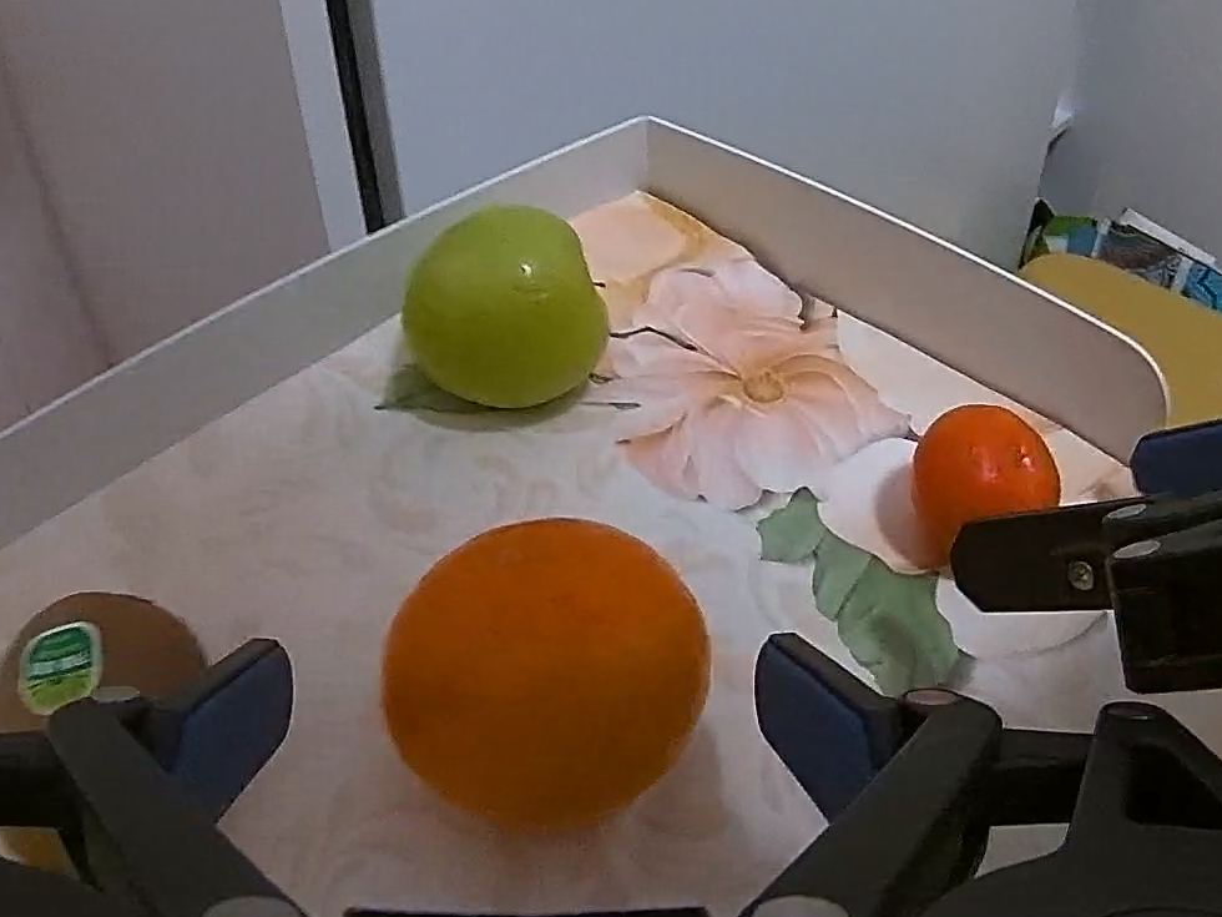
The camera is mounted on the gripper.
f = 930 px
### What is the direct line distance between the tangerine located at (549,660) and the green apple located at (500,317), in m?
Approx. 0.109 metres.

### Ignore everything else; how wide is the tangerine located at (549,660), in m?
Approx. 0.056 metres.

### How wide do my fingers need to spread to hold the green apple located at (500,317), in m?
Approx. 0.051 metres.

